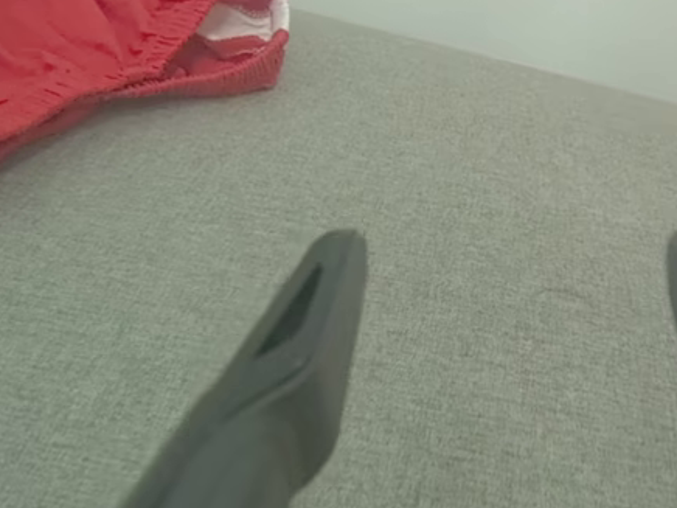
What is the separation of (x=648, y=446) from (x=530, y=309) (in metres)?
0.06

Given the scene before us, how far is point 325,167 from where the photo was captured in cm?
31.4

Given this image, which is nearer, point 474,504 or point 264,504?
point 264,504

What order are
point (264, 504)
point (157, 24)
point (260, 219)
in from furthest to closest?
point (157, 24)
point (260, 219)
point (264, 504)

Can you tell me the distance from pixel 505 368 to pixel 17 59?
0.23 meters

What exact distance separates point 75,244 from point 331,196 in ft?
0.30

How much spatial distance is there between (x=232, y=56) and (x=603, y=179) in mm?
184

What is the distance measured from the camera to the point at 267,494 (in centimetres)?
7.6

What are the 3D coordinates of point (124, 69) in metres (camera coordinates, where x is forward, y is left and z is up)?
(0.336, 0.088, 0.078)

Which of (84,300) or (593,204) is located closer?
(84,300)

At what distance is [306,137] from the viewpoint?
1.095 ft

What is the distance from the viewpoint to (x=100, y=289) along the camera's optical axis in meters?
0.26

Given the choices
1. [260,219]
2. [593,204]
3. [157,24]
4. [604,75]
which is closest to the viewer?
[260,219]

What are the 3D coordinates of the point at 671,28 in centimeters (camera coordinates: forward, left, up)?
(58.8, -27.9, 19.2)

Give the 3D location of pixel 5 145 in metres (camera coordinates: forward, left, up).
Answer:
(0.302, 0.120, 0.041)

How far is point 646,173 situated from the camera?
0.34 m

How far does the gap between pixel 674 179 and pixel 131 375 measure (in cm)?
25.6

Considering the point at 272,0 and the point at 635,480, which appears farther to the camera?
the point at 272,0

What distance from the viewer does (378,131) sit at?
344 millimetres

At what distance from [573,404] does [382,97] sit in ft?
0.66

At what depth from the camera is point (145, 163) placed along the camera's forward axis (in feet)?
1.01

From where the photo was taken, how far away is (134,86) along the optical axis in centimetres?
33.0

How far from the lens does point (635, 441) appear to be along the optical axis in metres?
0.22
